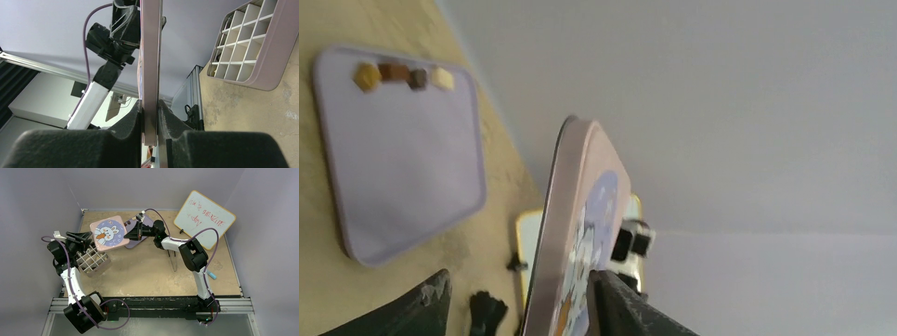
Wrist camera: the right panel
Question: Compute the distance between the fingertips and the tray located at 400,160.
Answer: 0.370 metres

